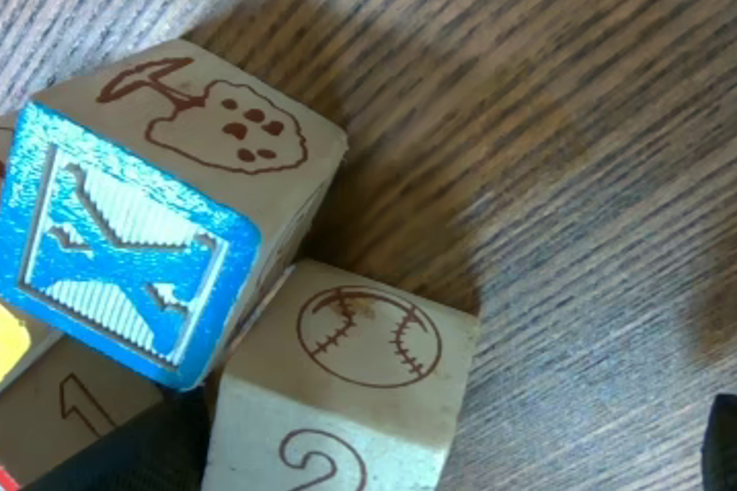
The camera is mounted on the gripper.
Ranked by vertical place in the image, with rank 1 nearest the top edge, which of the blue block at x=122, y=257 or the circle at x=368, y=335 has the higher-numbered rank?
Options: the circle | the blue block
the circle
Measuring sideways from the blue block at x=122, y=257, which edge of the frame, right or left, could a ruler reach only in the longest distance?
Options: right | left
right
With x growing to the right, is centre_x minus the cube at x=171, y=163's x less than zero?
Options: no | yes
no
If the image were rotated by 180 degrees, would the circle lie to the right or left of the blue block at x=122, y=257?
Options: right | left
left
